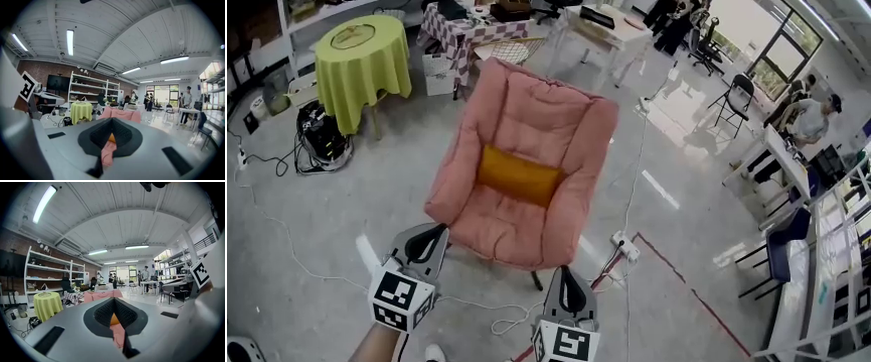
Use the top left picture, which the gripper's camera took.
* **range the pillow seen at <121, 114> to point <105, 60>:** 2.7 meters
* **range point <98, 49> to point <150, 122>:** 3.9 meters
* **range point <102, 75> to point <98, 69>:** 0.7 meters
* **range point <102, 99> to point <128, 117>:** 2.1 meters
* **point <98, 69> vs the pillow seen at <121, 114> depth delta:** 2.2 meters
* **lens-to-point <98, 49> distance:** 1.8 meters
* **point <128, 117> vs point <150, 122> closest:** point <128, 117>
